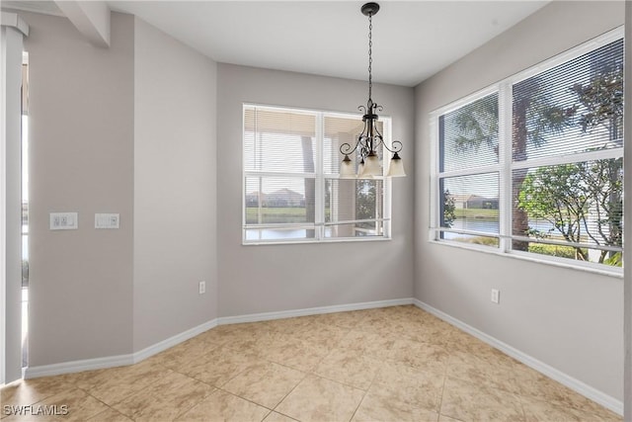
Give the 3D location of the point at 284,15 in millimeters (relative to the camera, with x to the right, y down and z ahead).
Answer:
(-246, -1544, 2434)

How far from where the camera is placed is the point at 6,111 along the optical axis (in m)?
2.16

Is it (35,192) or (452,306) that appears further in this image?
(452,306)

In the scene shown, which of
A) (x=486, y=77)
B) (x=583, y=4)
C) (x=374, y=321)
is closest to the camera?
(x=583, y=4)

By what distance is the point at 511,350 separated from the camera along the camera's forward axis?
103 inches

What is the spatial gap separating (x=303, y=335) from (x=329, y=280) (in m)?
0.80

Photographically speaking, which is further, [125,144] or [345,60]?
[345,60]

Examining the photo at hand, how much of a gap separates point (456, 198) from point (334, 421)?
2539mm

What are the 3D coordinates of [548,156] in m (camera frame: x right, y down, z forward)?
(1.78, -0.42, 2.36)

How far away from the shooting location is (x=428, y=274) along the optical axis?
3730 mm

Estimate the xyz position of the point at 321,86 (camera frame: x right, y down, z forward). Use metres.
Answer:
(0.06, -1.45, 3.58)

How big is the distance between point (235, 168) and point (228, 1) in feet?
5.02

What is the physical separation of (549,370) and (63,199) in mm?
3845

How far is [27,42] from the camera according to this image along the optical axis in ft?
7.34

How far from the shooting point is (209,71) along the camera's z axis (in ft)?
10.4

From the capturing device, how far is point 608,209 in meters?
1.98

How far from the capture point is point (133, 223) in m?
2.46

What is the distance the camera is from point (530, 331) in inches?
96.3

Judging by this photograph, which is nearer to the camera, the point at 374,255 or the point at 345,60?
the point at 345,60

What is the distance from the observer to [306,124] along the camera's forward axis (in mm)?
3619

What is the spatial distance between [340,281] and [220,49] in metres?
2.78

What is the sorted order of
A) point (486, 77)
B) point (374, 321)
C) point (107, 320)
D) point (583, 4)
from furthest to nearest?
1. point (374, 321)
2. point (486, 77)
3. point (107, 320)
4. point (583, 4)

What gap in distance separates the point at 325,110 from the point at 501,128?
5.97 feet
